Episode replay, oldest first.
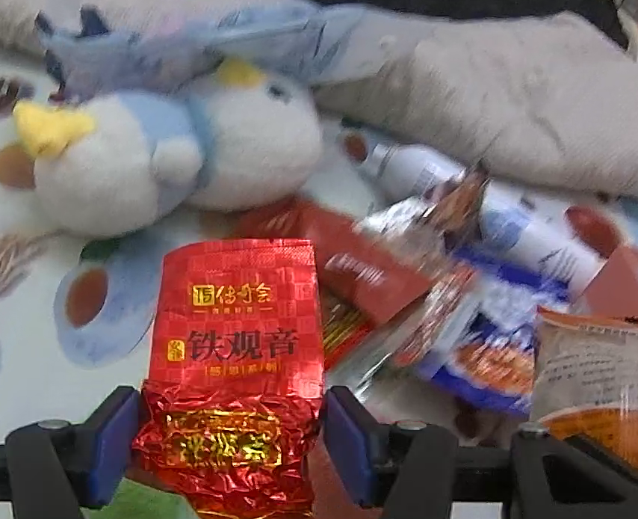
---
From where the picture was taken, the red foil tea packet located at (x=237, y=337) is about 166 millimeters away.
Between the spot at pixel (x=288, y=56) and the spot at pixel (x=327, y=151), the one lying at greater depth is the spot at pixel (x=327, y=151).
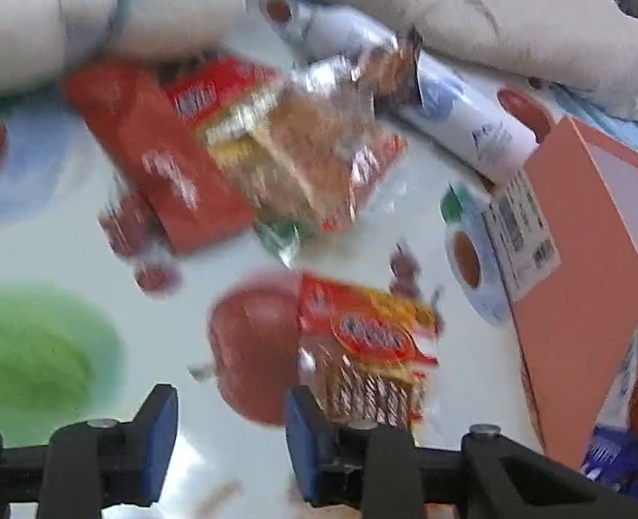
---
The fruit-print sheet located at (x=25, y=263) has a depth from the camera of 258 millimeters.
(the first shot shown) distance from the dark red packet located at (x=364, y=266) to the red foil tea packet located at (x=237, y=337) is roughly 222 millimeters
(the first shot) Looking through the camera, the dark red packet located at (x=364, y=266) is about 380 millimeters away.
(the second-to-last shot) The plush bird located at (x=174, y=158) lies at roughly 342 millimeters from the camera.
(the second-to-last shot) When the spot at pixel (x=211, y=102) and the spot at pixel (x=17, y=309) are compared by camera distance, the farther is the spot at pixel (x=211, y=102).
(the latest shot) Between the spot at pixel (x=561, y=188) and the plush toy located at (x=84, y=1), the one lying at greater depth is the spot at pixel (x=561, y=188).
